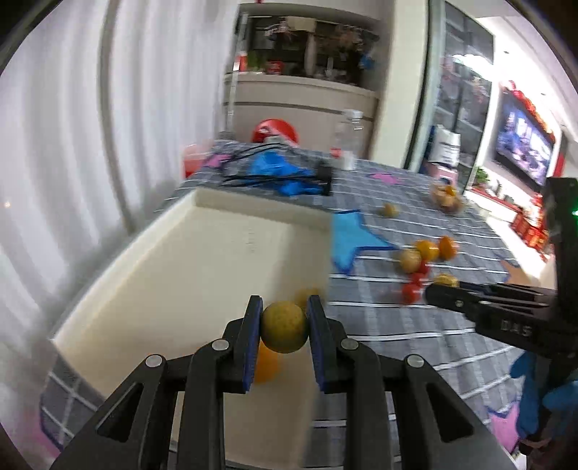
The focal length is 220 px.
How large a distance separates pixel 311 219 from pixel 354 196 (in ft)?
0.530

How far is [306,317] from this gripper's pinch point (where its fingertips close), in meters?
0.025

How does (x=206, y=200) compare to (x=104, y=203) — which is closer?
(x=206, y=200)

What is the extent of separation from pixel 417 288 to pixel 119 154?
0.760 metres

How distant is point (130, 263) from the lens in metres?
0.198

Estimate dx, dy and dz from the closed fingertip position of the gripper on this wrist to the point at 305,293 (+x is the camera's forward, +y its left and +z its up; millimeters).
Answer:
(64, -20, -7)

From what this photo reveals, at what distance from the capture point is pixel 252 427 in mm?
112

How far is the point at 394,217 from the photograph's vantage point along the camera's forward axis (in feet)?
1.196

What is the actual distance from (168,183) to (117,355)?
0.847 meters

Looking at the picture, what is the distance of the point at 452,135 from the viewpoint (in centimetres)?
122.8

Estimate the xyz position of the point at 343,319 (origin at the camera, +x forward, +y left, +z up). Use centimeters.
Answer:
(19.6, -5.7, -6.9)

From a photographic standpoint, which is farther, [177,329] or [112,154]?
[112,154]

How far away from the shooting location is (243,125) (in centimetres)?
144.1

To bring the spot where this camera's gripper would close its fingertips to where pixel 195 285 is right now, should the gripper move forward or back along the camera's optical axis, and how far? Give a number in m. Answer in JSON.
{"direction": "forward", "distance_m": 0.074}

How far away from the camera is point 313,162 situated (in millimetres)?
547

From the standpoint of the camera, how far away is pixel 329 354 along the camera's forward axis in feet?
0.235

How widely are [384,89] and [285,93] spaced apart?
27.59 inches

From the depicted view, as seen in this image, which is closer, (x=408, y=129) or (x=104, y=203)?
(x=104, y=203)

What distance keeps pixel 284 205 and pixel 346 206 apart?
13.4 centimetres

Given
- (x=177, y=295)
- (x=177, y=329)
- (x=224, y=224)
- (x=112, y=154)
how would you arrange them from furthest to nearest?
1. (x=112, y=154)
2. (x=224, y=224)
3. (x=177, y=295)
4. (x=177, y=329)

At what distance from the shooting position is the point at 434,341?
0.570ft

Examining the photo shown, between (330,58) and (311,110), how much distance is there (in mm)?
790

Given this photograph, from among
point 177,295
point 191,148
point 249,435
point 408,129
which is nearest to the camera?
point 249,435

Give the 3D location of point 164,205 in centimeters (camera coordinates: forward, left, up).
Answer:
(31.4, 18.8, 6.5)

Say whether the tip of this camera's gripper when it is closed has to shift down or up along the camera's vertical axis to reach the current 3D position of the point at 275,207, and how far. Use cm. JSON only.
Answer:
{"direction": "up", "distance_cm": 8.7}

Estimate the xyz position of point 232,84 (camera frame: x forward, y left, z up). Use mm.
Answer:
(1223, 356, 1128)

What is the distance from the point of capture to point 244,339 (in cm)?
8.0
